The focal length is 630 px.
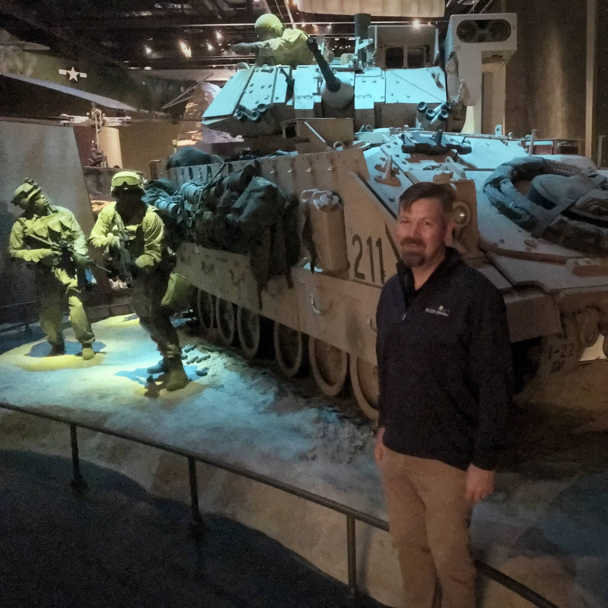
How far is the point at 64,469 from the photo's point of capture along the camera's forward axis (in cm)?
434

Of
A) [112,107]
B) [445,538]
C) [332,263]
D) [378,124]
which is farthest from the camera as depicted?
[112,107]

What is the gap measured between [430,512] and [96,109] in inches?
586

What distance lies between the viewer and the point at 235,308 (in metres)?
7.64

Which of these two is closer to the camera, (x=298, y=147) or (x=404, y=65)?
(x=298, y=147)

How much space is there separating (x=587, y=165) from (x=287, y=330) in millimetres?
3193

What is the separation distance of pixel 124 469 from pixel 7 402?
162 centimetres

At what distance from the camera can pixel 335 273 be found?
483 centimetres

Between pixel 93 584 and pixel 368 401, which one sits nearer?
pixel 93 584

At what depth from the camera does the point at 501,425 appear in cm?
201

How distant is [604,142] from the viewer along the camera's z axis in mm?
10344

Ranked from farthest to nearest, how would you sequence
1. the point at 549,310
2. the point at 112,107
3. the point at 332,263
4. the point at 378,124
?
the point at 112,107, the point at 378,124, the point at 332,263, the point at 549,310

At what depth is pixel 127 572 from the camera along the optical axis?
312 centimetres

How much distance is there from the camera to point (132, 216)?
5.71 metres

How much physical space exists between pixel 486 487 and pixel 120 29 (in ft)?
50.6

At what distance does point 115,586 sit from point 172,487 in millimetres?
1083

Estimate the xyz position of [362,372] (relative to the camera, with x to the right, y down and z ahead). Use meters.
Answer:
(0.48, 0.56, 5.15)

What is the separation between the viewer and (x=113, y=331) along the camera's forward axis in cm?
882

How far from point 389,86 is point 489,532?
4980 mm

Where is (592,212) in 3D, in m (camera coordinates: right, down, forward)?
(1.86, -0.59, 4.08)

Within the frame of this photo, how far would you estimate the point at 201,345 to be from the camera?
25.7 ft

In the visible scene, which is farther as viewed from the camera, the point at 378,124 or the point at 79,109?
the point at 79,109

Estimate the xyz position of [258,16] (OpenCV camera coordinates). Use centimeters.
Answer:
(-101, -643, 1417)
